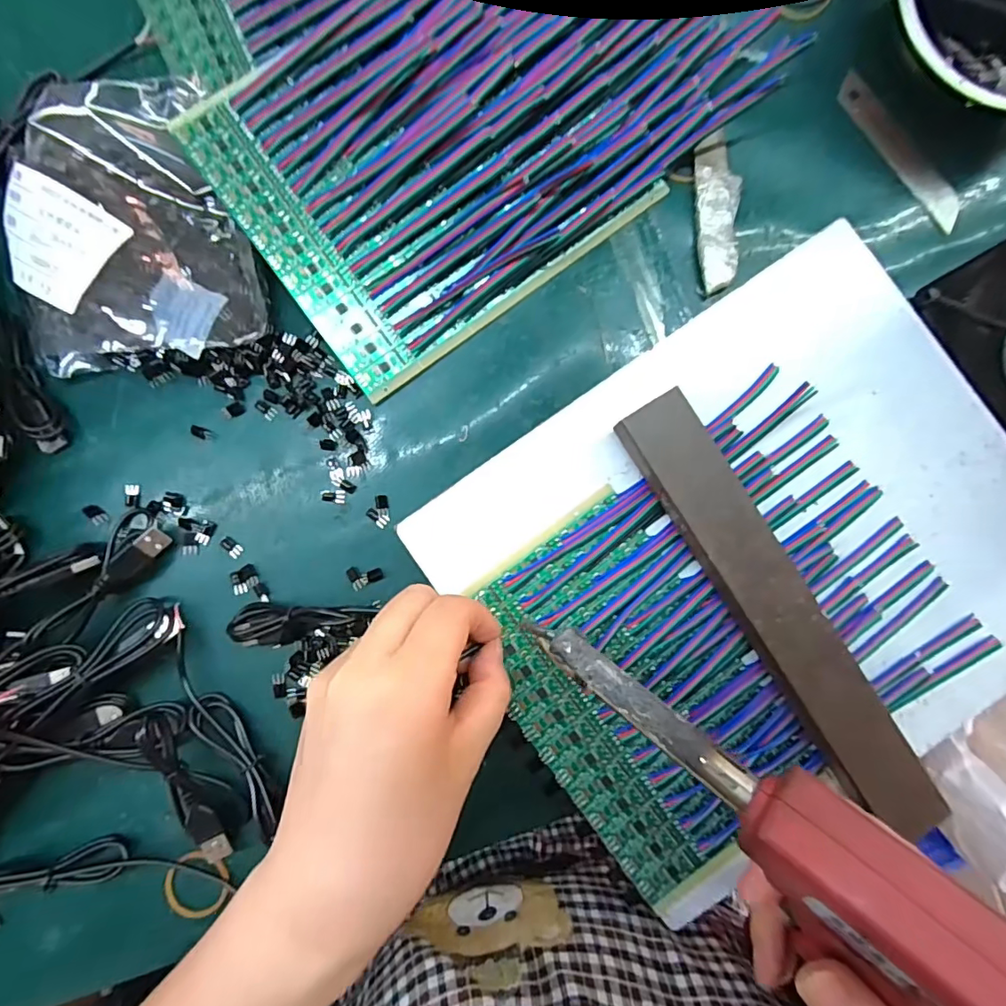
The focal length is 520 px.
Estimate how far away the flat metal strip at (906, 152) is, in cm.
27.5
